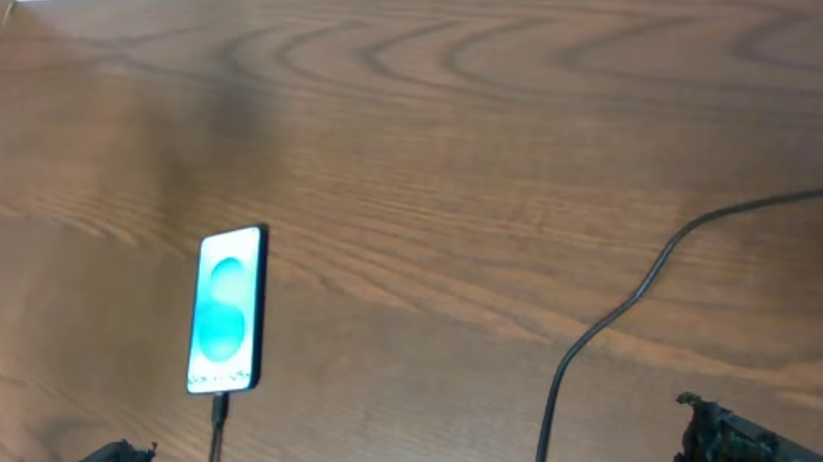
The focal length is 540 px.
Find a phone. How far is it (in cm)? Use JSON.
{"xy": [233, 258], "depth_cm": 52.1}
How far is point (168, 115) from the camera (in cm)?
64.1
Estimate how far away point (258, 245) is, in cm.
51.5
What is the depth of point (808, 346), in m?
0.34
